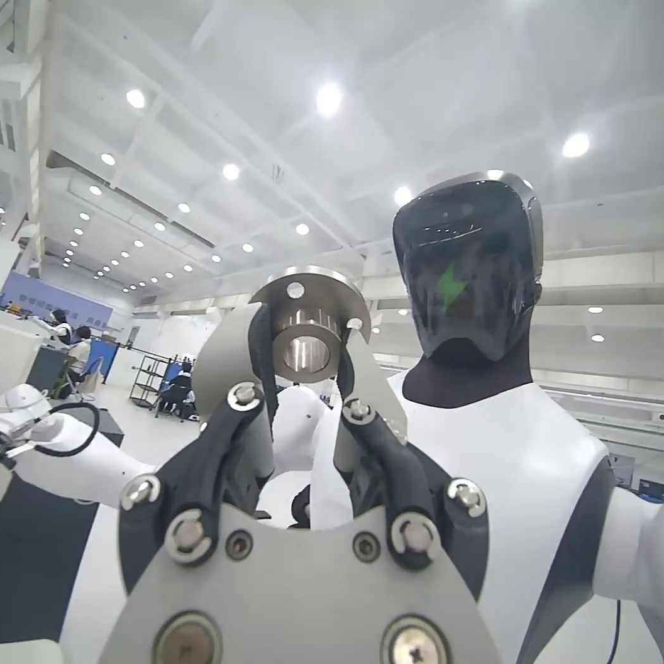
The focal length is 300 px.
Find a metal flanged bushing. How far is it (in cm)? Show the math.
Pixel: (312, 303)
Edge pixels: (296, 267), (333, 375)
Span in pixels = √((333 − 296)² + (375 − 267)²) = 114 px
True span ≈ 5.1 cm
Depth = focal length × true span ÷ span in pixels = 300 × 5.1 ÷ 114 = 13.4 cm
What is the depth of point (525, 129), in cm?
381.9
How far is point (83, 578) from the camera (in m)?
1.41
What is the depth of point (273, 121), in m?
4.48
